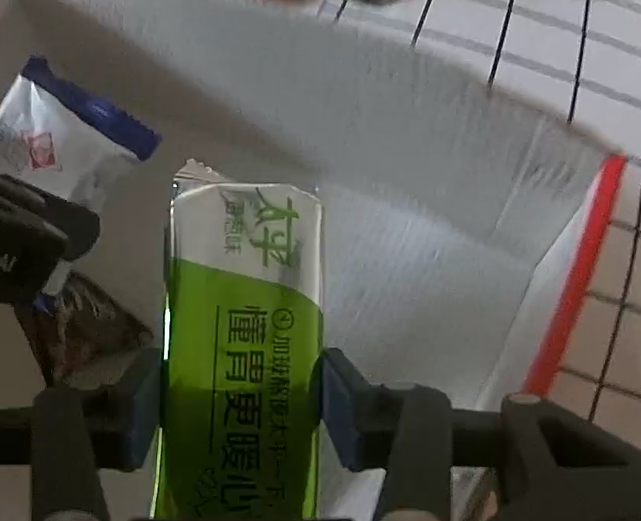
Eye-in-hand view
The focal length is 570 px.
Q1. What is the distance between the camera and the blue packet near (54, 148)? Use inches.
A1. Approx. 6.9 inches

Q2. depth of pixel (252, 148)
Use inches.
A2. Approx. 11.0 inches

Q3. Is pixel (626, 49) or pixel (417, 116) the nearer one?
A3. Pixel (417, 116)

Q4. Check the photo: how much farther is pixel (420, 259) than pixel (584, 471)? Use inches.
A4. Approx. 7.5 inches

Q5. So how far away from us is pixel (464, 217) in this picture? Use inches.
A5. Approx. 9.7 inches

